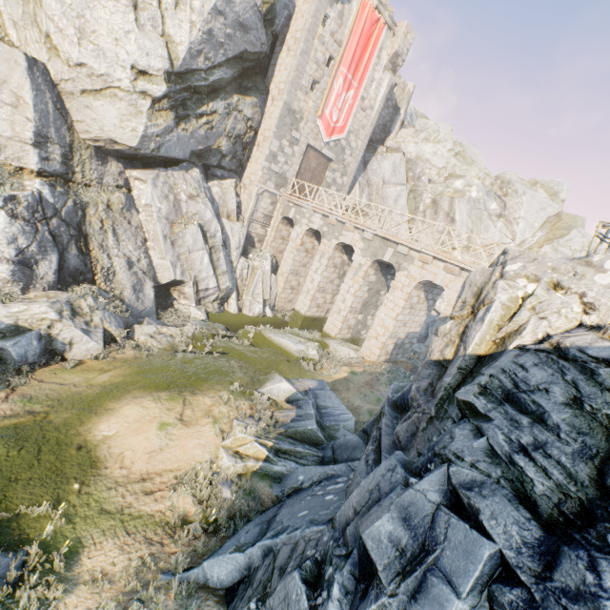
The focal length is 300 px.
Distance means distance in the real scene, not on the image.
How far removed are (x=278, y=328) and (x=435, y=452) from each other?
17.3 m

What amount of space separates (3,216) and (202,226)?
349 inches

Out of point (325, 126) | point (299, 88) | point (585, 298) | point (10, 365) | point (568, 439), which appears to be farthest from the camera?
point (325, 126)

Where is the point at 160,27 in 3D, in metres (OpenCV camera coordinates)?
(-6.71, -12.92, 14.18)

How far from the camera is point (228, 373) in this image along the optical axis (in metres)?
11.4

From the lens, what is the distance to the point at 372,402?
40.8 ft

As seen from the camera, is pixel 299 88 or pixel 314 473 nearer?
pixel 314 473

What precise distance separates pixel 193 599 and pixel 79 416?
586cm

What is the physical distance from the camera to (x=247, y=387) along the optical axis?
11031 mm

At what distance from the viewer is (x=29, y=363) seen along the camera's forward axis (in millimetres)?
9875

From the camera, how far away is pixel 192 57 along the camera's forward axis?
15234 mm

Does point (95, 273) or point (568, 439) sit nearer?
point (568, 439)

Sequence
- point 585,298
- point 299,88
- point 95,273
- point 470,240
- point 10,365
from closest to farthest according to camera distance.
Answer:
point 585,298 < point 10,365 < point 95,273 < point 299,88 < point 470,240

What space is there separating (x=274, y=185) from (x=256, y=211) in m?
2.30

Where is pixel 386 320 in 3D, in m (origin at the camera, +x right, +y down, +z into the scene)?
(4.43, 0.86, 16.59)

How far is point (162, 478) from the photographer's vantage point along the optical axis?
7383 millimetres

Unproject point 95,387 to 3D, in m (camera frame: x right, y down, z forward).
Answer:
(-6.70, 2.64, 9.77)

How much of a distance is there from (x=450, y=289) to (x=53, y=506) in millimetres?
15364

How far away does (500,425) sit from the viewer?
346 centimetres

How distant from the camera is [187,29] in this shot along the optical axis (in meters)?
14.7

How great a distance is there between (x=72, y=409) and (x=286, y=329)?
44.1 ft

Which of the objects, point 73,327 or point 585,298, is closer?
point 585,298

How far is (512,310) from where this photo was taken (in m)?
5.06
